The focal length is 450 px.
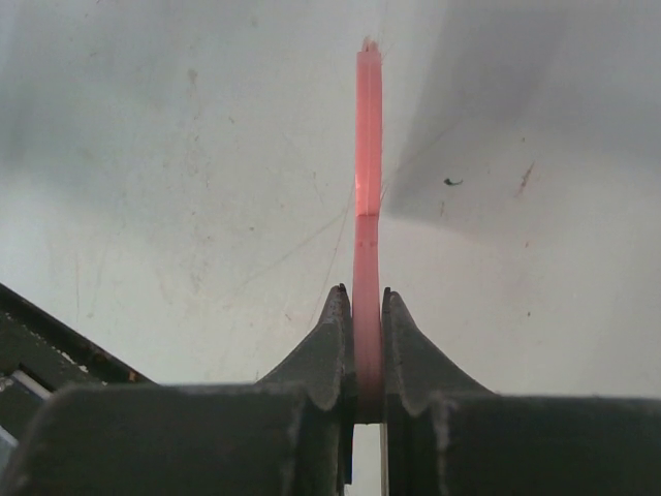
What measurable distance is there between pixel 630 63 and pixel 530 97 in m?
0.057

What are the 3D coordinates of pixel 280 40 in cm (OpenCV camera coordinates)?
(-3.8, -15.8, 34.5)

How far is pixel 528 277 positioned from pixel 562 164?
0.072 metres

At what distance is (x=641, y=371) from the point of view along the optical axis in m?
0.242

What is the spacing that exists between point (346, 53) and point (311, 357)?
28.0 centimetres

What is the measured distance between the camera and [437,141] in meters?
0.292

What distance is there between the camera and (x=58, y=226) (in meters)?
0.468

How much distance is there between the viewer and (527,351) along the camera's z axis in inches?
10.66

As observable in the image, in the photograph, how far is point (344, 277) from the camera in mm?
327

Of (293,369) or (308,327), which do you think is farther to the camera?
(308,327)

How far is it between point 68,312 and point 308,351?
1.478 feet

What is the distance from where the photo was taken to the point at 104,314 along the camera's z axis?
44.3 centimetres

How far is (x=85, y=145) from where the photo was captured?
0.446 meters

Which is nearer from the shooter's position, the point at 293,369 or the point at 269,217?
the point at 293,369

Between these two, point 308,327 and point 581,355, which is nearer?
point 581,355

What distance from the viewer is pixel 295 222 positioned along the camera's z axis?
1.129ft

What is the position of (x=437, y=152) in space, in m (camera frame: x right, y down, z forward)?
(0.072, -0.064, 0.293)

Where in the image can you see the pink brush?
[370,135]
